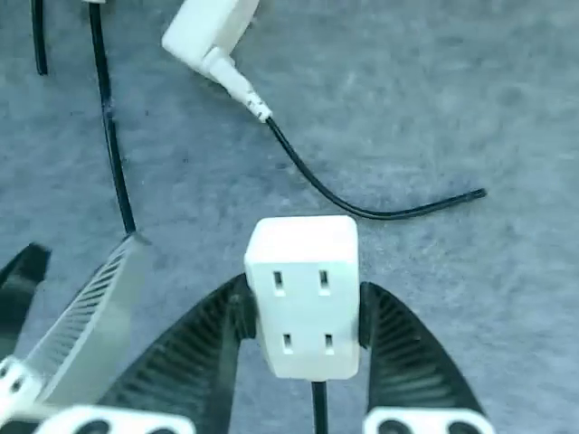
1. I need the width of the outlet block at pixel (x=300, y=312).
Roughly 3.0 cm
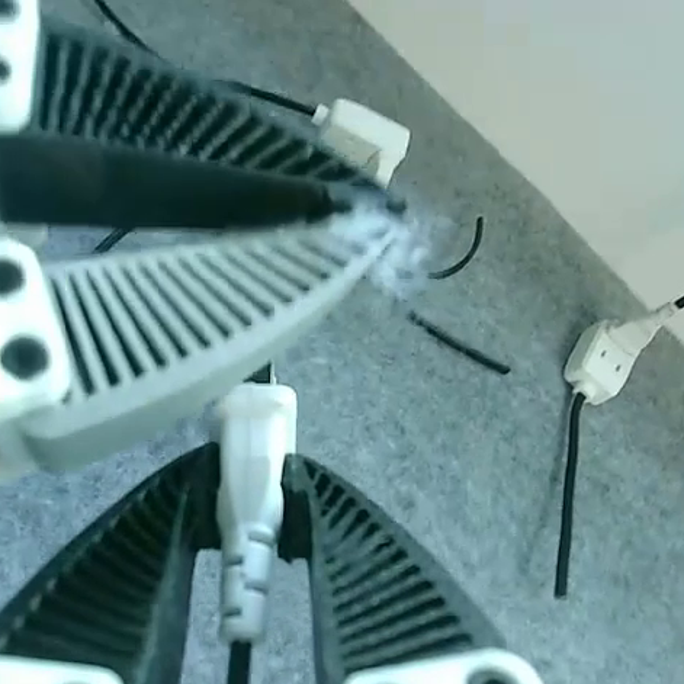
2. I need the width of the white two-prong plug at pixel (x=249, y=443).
Roughly 1.1 cm
